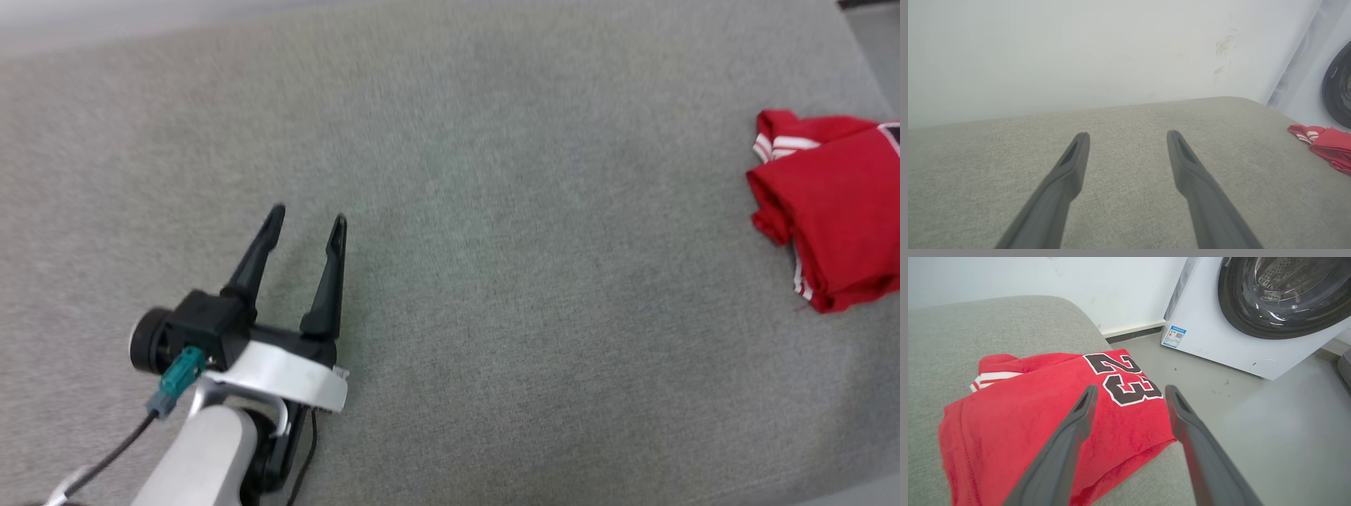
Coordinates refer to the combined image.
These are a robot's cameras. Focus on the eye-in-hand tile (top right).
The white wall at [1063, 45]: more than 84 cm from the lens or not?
Nope.
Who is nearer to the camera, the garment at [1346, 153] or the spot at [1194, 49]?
The garment at [1346, 153].
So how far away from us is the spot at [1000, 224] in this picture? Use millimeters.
~165 mm.
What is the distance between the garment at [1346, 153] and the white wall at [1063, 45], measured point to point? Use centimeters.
~58.1 cm.
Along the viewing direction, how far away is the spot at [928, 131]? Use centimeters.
~26.5 cm.
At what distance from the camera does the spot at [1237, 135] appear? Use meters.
~0.339 m.
